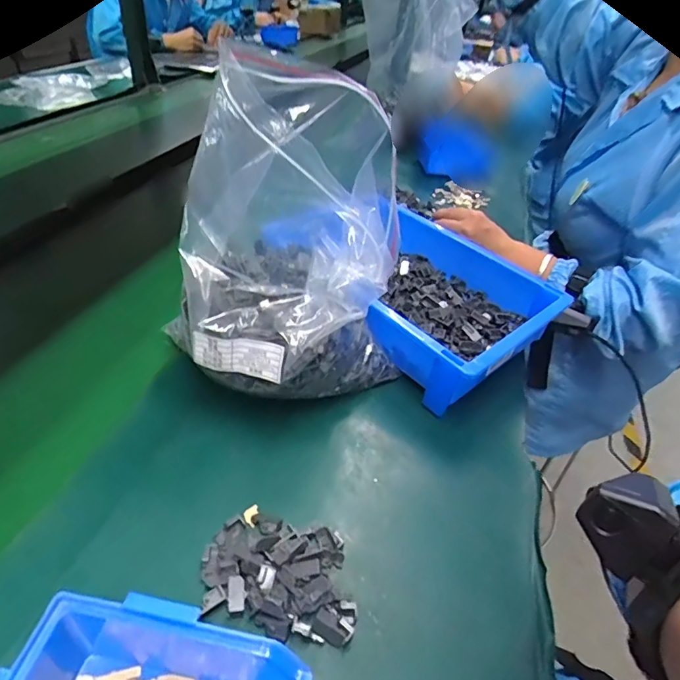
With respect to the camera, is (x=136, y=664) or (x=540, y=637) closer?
(x=136, y=664)

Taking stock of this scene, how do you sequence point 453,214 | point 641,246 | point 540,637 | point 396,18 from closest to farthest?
point 540,637 → point 641,246 → point 453,214 → point 396,18

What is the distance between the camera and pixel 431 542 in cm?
36.0

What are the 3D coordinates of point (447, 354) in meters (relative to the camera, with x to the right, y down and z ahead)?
(0.096, 0.013, 0.425)

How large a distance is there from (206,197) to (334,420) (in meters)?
0.222

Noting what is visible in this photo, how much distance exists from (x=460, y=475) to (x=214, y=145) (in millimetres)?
329

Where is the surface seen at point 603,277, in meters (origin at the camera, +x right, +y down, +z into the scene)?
(0.334, -0.080, 0.604)

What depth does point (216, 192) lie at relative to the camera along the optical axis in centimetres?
34.6

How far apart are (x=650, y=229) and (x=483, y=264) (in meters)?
0.203

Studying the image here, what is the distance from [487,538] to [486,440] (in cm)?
10.3

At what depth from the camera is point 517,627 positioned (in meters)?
0.314

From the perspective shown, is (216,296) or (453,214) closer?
(216,296)

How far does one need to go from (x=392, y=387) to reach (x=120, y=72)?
1474 millimetres

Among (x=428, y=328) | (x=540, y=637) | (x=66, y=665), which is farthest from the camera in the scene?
(x=428, y=328)

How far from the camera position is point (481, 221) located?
665 millimetres

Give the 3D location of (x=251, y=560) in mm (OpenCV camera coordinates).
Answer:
(-58, 146, 314)

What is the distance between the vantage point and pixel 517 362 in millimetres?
550

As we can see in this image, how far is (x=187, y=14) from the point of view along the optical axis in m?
2.060

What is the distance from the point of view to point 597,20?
0.701m

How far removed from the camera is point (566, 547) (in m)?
1.222

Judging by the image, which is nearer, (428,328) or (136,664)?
(136,664)

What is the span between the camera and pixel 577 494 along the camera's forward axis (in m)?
1.276

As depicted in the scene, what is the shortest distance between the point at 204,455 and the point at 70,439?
0.107 metres
